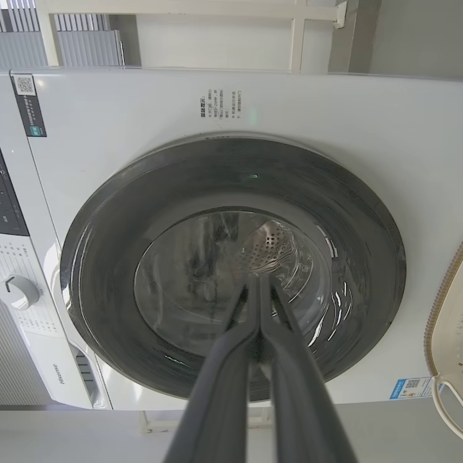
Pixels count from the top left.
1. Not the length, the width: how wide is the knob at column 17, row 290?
roughly 49 mm
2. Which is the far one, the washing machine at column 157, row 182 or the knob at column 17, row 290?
the knob
